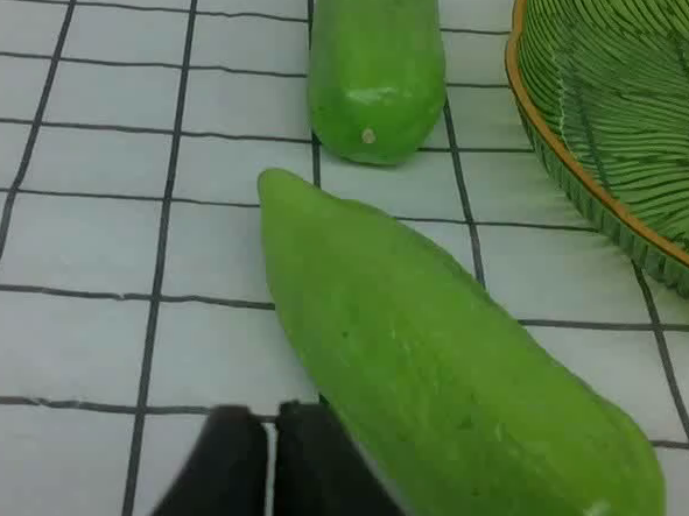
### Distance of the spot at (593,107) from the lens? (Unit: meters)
about 0.379 meters

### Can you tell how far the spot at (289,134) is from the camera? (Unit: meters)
about 0.351 meters

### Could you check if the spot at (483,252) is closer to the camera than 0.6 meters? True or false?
true

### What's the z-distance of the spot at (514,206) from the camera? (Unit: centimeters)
about 33.9 centimeters

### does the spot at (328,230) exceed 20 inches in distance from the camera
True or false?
false

